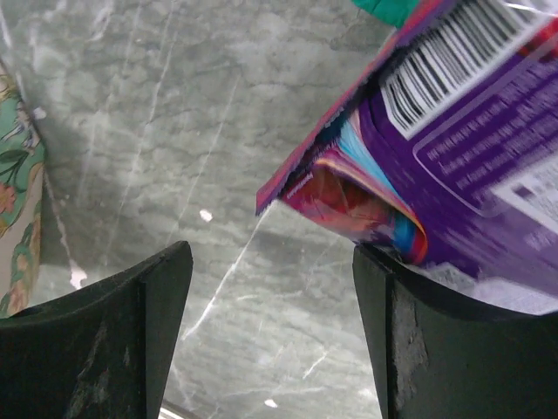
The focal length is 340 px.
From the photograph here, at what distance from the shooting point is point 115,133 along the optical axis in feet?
0.586

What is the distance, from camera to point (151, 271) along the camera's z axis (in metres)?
0.106

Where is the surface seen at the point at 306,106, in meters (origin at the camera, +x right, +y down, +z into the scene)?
(0.008, -0.040, 0.136)

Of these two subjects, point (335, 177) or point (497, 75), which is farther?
point (335, 177)

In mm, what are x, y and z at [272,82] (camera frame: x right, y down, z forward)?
(-5, -50, 136)

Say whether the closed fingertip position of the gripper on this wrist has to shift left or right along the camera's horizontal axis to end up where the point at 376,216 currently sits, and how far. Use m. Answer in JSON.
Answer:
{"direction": "right", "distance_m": 0.031}

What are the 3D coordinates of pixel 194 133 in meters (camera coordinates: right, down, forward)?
(-0.043, -0.035, 0.161)

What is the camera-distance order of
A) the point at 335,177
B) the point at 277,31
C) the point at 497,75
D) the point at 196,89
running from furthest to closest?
the point at 196,89 > the point at 277,31 > the point at 335,177 > the point at 497,75

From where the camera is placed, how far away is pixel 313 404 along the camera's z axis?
9.21 inches

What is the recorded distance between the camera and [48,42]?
16.6 cm

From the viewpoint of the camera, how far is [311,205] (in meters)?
0.114

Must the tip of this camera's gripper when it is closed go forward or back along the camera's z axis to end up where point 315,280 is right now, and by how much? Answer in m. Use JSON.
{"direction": "forward", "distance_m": 0.030}

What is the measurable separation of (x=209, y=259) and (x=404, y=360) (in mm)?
135

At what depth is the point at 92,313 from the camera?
7.4cm

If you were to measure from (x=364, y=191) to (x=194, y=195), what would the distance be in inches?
4.14

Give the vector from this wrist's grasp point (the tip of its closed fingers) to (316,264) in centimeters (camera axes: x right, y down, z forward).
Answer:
(1.8, 1.2, 2.4)

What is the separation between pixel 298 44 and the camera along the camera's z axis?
0.414 ft

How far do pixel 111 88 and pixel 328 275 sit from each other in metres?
0.141

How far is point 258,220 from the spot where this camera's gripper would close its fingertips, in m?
0.027

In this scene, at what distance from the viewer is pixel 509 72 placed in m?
0.071

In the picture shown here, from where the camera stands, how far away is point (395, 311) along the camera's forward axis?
95 millimetres

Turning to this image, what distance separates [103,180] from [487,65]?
7.76 inches

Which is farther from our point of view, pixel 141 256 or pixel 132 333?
pixel 141 256

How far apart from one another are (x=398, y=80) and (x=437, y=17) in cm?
1.5

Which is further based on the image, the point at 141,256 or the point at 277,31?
the point at 141,256

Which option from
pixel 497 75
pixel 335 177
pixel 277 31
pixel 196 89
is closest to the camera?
pixel 497 75

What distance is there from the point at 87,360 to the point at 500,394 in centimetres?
7.8
